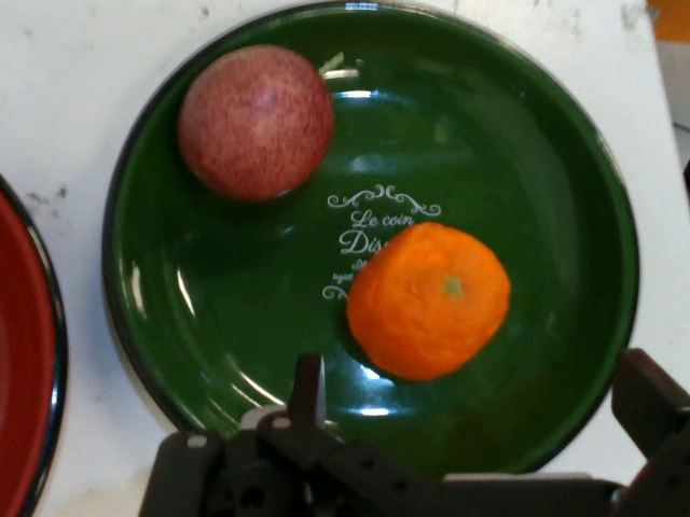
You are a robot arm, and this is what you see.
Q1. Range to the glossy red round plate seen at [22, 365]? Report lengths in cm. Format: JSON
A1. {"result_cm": 25.3}

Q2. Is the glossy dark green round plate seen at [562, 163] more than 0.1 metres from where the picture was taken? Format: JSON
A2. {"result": true}

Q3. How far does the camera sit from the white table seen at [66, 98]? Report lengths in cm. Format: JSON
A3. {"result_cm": 30.8}

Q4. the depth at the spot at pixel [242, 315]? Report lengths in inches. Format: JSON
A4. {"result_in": 11.2}

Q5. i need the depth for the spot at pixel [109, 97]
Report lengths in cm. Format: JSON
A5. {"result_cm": 31.1}

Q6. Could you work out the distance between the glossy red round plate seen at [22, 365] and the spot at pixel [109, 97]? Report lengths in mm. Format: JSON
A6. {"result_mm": 132}

